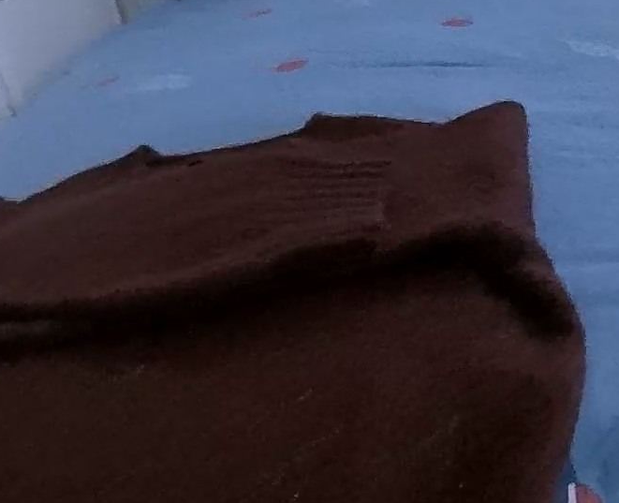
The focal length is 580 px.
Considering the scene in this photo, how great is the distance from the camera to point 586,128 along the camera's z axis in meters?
0.43

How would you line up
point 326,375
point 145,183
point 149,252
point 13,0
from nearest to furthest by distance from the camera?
point 326,375, point 149,252, point 145,183, point 13,0

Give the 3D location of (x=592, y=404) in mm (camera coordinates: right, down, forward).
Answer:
(122, 63, 223)

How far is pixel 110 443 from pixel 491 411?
0.569ft

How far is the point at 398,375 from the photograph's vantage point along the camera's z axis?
0.25 metres

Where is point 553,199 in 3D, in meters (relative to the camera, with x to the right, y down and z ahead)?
(0.155, -0.038, 0.353)

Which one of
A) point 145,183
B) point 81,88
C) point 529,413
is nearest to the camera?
point 529,413

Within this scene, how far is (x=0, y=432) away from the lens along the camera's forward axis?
274mm

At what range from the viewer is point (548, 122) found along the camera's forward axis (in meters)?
0.45

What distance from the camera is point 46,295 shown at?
35.2cm

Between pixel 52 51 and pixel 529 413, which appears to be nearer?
pixel 529 413

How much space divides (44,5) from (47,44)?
0.422ft

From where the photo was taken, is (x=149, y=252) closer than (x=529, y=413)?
No

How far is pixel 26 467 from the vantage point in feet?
0.82

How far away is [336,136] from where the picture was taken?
1.472 feet

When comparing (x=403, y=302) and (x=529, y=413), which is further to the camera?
(x=403, y=302)

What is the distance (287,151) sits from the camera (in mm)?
433

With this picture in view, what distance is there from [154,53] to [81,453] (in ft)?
2.71

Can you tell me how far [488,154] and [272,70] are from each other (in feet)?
1.31

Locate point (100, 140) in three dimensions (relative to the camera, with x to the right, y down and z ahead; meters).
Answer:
(-0.238, -0.134, 0.628)

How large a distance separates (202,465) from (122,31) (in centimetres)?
127.5

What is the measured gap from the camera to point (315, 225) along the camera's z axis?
0.33 metres

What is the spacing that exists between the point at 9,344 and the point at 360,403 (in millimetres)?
241
